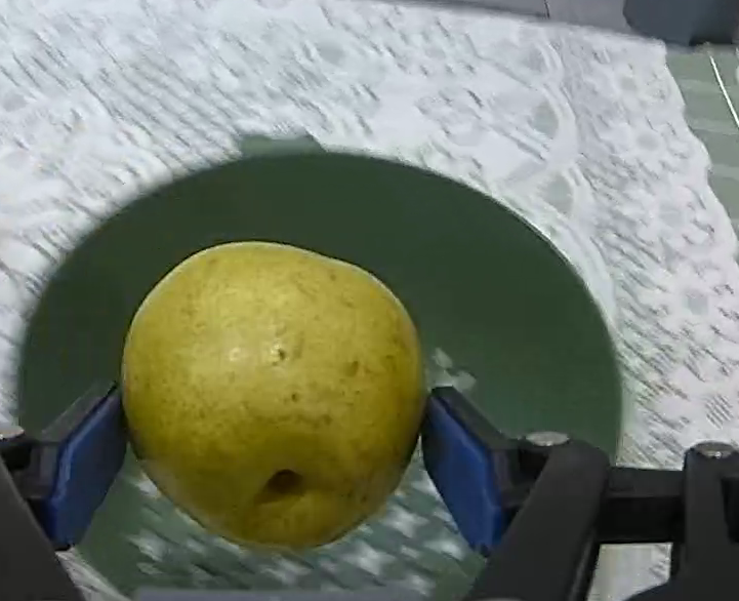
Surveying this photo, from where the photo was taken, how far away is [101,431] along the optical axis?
4.78 inches

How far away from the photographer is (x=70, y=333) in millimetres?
259

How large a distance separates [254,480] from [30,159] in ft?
1.156

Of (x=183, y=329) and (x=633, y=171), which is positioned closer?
(x=183, y=329)

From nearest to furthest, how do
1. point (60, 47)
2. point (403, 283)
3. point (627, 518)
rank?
point (627, 518)
point (403, 283)
point (60, 47)

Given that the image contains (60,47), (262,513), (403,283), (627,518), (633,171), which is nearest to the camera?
(627,518)

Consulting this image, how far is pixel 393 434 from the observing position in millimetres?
130

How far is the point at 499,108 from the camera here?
47.9cm

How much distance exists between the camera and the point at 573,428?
25.7 centimetres

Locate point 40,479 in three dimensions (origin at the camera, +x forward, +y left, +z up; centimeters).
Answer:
(9.7, 4.4, -2.6)

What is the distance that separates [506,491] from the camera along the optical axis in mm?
105

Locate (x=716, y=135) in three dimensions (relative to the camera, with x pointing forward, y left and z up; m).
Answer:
(0.483, -0.242, 0.106)

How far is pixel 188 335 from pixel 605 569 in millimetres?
224

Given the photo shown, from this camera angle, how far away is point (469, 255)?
0.987ft

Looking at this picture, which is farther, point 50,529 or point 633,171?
point 633,171

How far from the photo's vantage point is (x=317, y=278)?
139 mm

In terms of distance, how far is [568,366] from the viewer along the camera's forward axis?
26.9 centimetres

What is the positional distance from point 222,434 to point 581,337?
0.573 ft

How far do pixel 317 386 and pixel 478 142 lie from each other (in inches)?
13.95

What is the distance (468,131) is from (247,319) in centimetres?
35.6

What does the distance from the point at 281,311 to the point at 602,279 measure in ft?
0.959

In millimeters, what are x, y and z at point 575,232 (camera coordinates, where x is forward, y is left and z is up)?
(408, -113, 35)

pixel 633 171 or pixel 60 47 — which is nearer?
pixel 633 171
